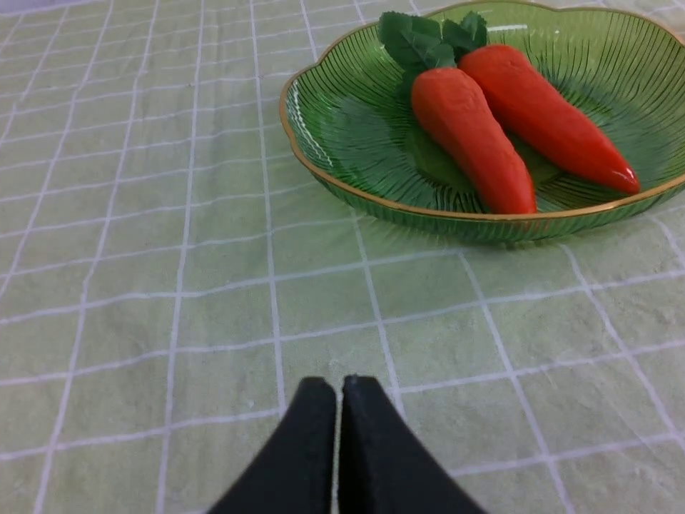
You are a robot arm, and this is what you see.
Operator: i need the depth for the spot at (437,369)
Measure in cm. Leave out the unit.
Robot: 26.6
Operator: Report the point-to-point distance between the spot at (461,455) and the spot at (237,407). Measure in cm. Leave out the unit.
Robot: 9.0
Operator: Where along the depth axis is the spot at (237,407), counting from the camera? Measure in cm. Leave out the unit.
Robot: 26.1
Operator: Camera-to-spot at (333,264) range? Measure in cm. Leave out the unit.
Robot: 32.1
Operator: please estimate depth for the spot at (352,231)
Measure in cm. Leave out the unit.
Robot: 33.9
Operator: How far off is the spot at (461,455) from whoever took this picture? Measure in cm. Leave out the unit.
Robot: 23.6
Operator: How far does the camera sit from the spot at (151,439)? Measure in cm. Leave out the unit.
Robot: 25.4
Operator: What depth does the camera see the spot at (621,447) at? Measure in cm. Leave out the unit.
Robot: 23.2
